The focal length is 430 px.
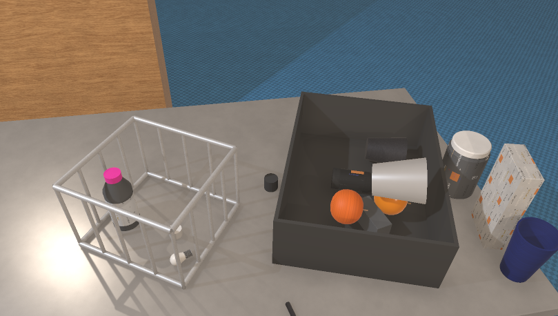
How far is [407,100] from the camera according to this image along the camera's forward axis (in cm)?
121.0

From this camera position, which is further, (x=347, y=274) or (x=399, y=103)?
(x=399, y=103)

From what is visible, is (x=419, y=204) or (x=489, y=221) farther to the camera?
(x=419, y=204)

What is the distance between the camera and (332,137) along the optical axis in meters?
1.070

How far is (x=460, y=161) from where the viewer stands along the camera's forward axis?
86.1 cm

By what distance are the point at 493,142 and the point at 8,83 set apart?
2177 millimetres

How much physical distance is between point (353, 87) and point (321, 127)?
4.867ft

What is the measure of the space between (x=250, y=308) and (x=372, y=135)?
1.734 ft

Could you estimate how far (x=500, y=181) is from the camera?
780 millimetres

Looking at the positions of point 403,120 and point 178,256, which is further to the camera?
point 403,120

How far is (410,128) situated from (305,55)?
5.986 feet

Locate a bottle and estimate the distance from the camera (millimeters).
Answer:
[352, 180], 903 millimeters

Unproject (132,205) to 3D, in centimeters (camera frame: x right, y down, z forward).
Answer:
(-27.7, 9.1, 81.5)

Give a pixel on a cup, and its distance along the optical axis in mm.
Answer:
(401,180), 757 mm

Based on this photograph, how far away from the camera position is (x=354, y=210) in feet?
2.611

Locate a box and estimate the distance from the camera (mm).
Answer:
[505, 195], 756 mm

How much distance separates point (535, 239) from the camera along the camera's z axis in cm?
76.6

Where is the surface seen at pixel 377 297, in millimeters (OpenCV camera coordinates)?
(171, 242, 746)

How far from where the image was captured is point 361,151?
1.034 metres

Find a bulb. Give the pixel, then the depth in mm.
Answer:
[182,257], 777 mm

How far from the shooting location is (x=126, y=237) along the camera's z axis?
32.62 inches
